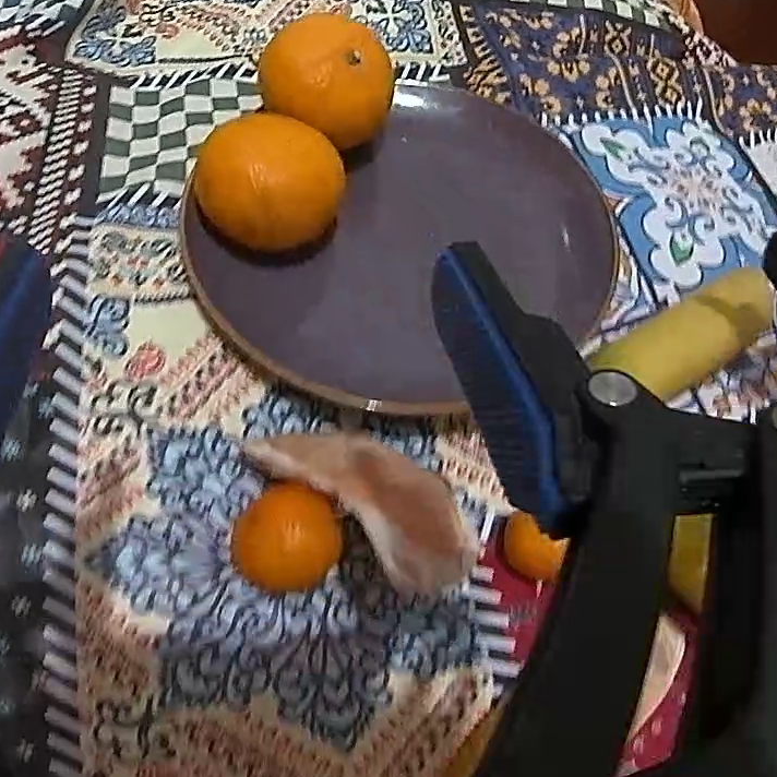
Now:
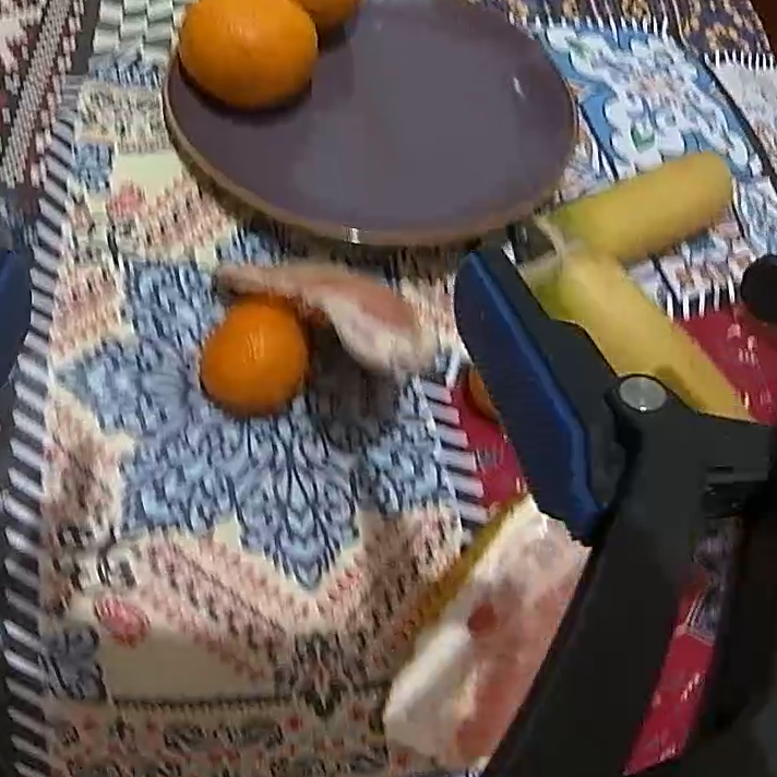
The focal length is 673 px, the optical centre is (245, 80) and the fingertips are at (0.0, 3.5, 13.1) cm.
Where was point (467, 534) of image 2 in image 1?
[499, 689]
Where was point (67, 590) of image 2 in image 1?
[108, 762]
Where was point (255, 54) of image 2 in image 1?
[277, 200]
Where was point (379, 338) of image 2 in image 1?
[416, 566]
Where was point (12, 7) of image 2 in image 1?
[12, 131]
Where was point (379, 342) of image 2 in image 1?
[416, 570]
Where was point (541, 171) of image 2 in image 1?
[581, 312]
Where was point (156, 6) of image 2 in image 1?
[168, 120]
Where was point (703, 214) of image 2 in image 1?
[742, 332]
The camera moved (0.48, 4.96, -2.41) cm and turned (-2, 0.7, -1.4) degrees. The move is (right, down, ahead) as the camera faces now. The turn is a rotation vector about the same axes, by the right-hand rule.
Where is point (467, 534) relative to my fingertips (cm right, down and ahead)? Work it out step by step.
Match in image 1: (499, 689)
Lens distortion: too large to triangulate
Depth by eye ≈ 16.7 cm
Right of the camera ≈ 7.0 cm
Down from the camera ≈ 14.3 cm
From the fingertips = (right, down, depth) − fingertips = (7.0, 14.3, 16.7) − (0.0, 3.5, 13.1) = (7.0, 10.8, 3.6) cm
Would the fingertips close on that exact spot? no
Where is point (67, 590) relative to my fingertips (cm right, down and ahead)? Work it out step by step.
Match in image 1: (108, 762)
Lens distortion: too large to triangulate
Depth by eye ≈ 14.7 cm
Right of the camera ≈ -5.2 cm
Down from the camera ≈ 14.7 cm
From the fingertips = (right, down, depth) − fingertips = (-5.2, 14.7, 14.7) − (0.0, 3.5, 13.1) = (-5.2, 11.2, 1.6) cm
Would the fingertips close on that exact spot? no
